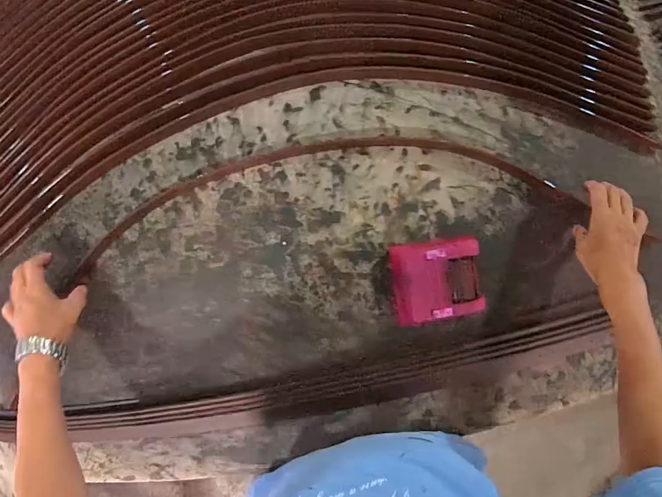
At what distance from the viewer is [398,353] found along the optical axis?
1.747ft

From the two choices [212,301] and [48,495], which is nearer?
[48,495]

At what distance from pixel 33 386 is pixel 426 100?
0.587m

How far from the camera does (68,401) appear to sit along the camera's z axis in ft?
1.607

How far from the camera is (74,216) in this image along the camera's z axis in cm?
50.6

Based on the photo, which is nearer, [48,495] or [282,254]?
[48,495]

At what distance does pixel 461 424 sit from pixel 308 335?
25.4 centimetres

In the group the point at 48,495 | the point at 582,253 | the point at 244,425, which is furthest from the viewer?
the point at 244,425

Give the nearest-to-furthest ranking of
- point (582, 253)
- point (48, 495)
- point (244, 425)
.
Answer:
1. point (48, 495)
2. point (582, 253)
3. point (244, 425)

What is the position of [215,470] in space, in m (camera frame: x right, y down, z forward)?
(-0.154, 0.306, 0.510)

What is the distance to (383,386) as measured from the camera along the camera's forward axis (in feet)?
1.738

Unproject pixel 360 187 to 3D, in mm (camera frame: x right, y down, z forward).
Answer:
(39, -78, 538)

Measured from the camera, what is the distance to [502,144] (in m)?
0.543

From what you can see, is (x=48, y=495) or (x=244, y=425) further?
(x=244, y=425)

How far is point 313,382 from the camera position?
0.522 metres

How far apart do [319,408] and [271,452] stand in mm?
91

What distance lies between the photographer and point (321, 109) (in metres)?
0.537

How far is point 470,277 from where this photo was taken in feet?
1.693

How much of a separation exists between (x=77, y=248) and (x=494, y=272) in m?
0.568

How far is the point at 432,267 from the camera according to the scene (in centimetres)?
51.2

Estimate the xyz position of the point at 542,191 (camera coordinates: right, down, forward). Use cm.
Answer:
(30.7, -8.8, 55.4)

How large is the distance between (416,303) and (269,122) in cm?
29.5

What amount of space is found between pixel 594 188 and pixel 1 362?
2.987 feet
